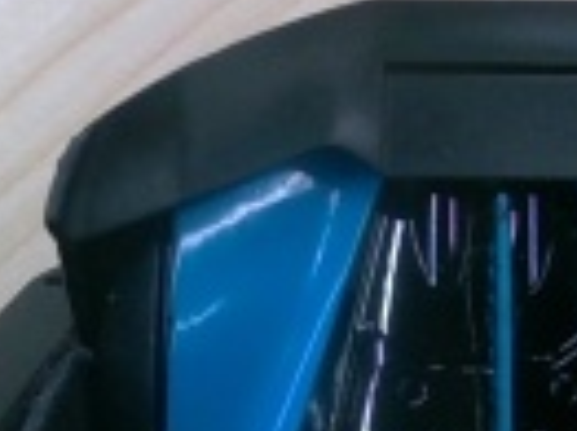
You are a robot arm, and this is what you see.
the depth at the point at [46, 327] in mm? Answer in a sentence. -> The point at [46, 327] is at a depth of 81 mm.
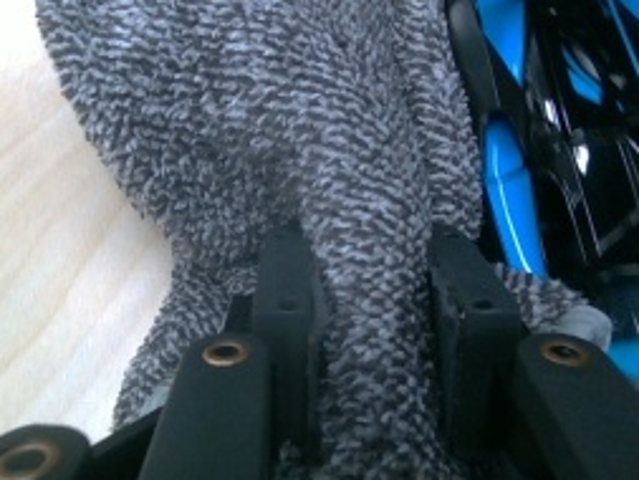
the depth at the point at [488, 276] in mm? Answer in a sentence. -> The point at [488, 276] is at a depth of 79 mm.
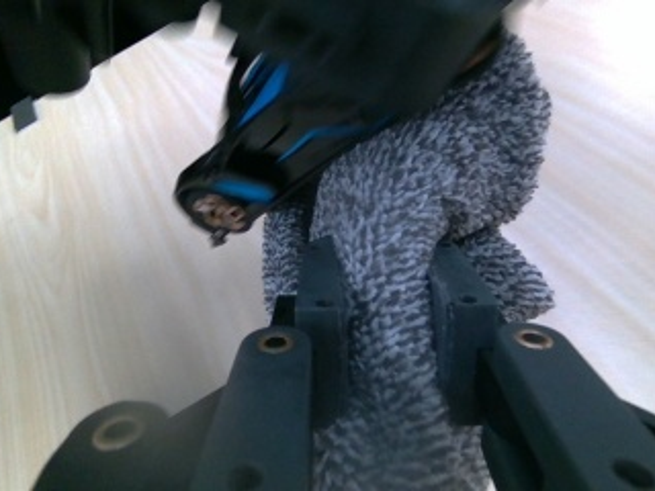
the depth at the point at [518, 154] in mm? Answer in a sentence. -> The point at [518, 154] is at a depth of 95 mm.
